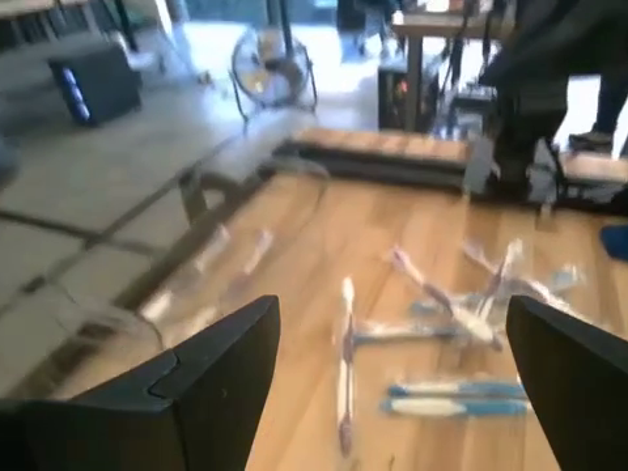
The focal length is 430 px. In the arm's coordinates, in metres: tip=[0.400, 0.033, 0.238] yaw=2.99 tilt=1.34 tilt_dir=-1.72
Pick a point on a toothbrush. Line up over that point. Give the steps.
Toothbrush: at (410, 406)
Going straight down, the gripper lands: below the image
Gap right in the image ≈ 0.019 m
Gap up in the image ≈ 0.134 m
Image right, in the arm's axes = (cos(yaw), sin(yaw)) = (cos(2.99), sin(2.99)) = (-0.989, 0.151)
Image up, in the arm's axes = (-sin(yaw), cos(yaw)) = (-0.151, -0.989)
Move = gap right × image right + gap up × image up = 0.019 × (-0.989, 0.151) + 0.134 × (-0.151, -0.989) = (-0.039, -0.130) m
New position = tip + move = (0.400, 0.033) + (-0.039, -0.130) = (0.361, -0.097) m
Length of the move = √((-0.039)² + (-0.130)²) = 0.136 m
Lined up to begin with (within 0.02 m)? 0.136 ≥ 0.02, so no
